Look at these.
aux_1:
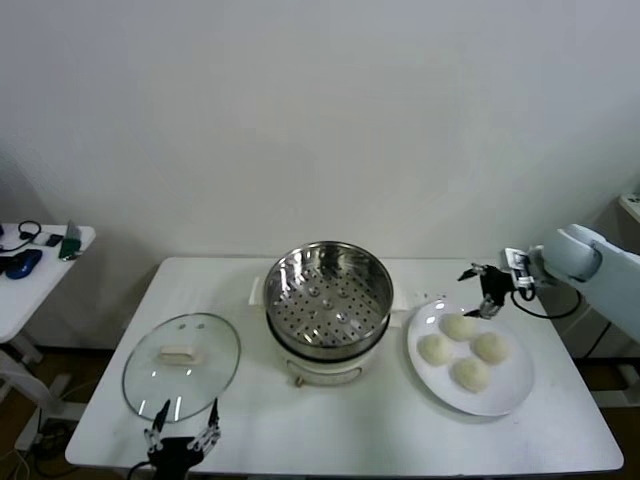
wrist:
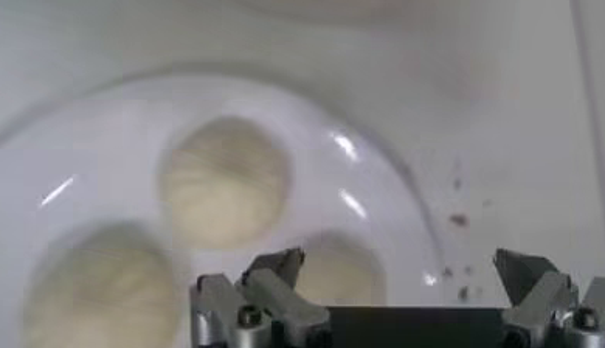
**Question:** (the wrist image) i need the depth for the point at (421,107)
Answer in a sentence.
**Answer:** As far as I can tell, the point at (421,107) is 41 centimeters from the camera.

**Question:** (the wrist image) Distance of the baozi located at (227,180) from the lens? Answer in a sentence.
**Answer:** The camera sees the baozi located at (227,180) at a depth of 32 centimeters.

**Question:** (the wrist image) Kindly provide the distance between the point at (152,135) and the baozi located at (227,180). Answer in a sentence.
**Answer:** The actual distance between the point at (152,135) and the baozi located at (227,180) is close to 7 centimeters.

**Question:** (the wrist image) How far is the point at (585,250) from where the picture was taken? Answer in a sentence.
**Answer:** Looking through the camera, the point at (585,250) is about 42 centimeters away.

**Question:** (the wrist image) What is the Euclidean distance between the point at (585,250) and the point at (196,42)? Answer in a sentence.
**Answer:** The point at (585,250) and the point at (196,42) are 36 centimeters apart.

